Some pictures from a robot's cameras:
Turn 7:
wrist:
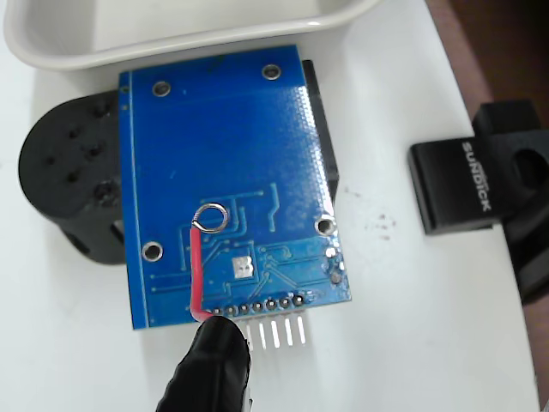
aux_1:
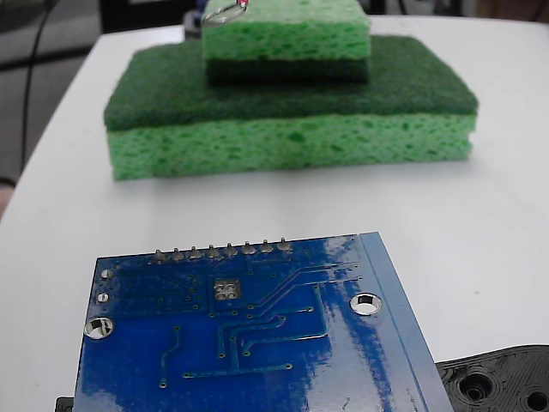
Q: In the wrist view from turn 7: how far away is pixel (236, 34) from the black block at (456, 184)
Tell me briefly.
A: They're about 0.145 meters apart.
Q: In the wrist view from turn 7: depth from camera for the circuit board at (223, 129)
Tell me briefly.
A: Depth: 0.259 meters.
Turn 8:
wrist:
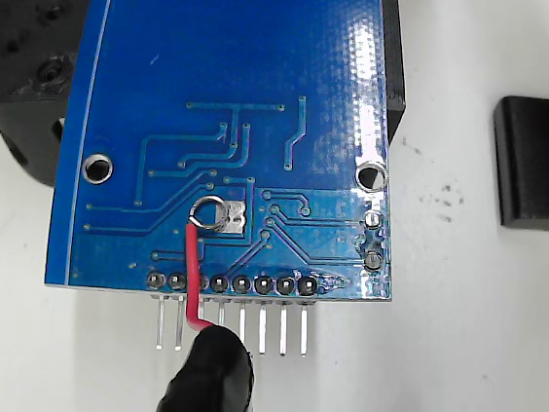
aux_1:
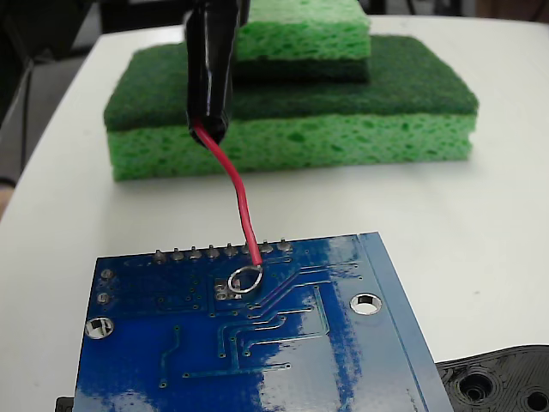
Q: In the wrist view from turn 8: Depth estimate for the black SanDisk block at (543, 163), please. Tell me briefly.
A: Around 0.236 meters.
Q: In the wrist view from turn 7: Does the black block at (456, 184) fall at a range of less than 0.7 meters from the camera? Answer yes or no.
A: Yes
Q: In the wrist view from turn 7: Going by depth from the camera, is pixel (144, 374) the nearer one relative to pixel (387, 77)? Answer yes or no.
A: Yes
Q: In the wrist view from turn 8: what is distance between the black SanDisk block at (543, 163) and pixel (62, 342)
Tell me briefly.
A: Straight line: 0.189 meters.
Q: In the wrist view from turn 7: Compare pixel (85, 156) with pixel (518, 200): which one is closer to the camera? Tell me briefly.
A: The nearer one is pixel (85, 156).
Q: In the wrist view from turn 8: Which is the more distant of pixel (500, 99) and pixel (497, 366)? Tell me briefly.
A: pixel (500, 99)
